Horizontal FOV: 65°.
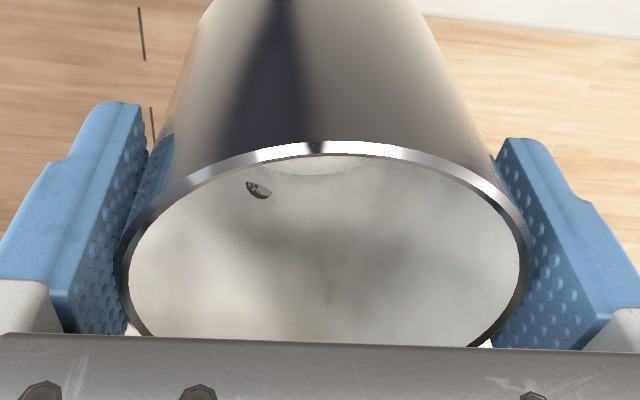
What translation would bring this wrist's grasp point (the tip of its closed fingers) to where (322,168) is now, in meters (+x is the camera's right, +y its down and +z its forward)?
(0.001, -0.007, 0.064)

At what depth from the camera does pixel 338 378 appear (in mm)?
64

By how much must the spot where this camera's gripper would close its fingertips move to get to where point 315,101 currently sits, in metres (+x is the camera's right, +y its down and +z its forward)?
(-0.001, -0.011, -0.045)

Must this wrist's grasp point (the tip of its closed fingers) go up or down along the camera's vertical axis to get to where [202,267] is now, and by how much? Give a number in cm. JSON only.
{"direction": "down", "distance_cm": 2.5}

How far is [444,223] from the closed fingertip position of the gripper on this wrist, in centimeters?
4.1

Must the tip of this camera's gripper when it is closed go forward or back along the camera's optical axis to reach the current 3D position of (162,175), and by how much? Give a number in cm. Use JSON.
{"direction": "back", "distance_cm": 4.3}

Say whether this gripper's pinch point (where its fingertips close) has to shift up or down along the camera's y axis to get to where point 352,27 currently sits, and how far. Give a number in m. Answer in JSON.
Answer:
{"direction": "up", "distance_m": 0.032}

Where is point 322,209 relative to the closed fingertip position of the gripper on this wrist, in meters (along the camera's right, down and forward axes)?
(0.001, 0.009, 0.052)

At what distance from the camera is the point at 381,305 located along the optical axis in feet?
0.493

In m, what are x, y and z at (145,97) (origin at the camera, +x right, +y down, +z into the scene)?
(-0.473, -0.278, 1.352)

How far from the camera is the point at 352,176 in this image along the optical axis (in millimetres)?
192

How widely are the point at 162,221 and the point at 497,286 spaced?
0.084 meters

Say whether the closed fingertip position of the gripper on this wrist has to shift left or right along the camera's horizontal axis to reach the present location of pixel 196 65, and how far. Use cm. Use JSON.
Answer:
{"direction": "left", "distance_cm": 2.9}

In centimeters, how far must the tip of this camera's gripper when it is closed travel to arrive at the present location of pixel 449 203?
4.1

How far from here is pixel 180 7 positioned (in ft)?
3.889

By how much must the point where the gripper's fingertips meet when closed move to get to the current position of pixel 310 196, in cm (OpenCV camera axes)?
(-0.4, 0.4, 5.7)

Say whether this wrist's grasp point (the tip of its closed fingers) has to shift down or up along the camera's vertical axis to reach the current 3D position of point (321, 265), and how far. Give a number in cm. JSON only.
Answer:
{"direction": "down", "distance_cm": 2.7}

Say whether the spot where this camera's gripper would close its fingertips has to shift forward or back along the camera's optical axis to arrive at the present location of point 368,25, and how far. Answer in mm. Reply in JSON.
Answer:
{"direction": "back", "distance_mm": 19}

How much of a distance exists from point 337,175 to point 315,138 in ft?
0.385

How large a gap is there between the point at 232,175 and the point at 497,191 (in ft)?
0.361
